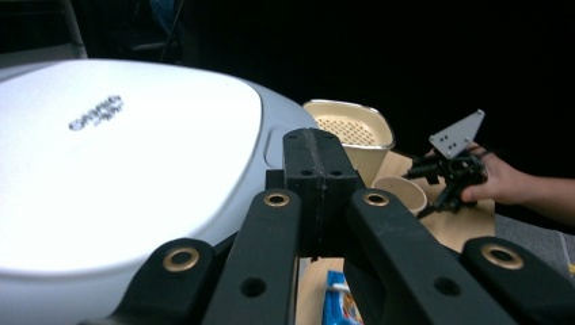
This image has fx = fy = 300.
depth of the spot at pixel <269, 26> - 55.5 inches
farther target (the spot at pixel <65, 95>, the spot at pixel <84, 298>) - the spot at pixel <65, 95>
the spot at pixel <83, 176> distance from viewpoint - 4.4 inches
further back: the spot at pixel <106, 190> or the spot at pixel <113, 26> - the spot at pixel <113, 26>
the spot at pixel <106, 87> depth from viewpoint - 6.6 inches
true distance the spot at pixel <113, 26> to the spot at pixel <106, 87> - 95.8 inches
